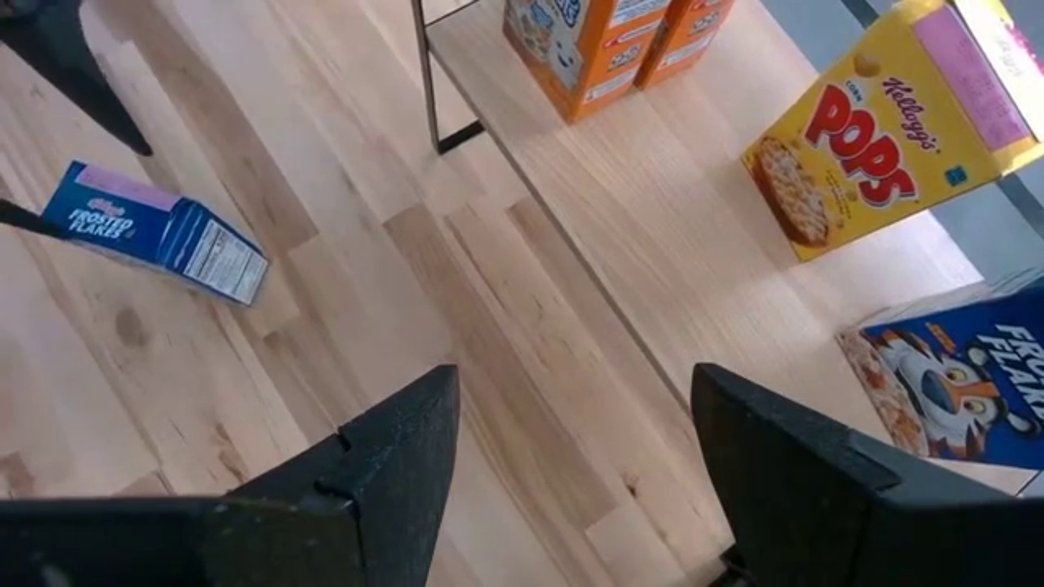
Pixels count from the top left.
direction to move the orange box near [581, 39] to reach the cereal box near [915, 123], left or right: right
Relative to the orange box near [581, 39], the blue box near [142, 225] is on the left in the image.
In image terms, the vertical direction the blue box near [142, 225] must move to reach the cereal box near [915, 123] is up.
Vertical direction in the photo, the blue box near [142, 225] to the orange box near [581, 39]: up.
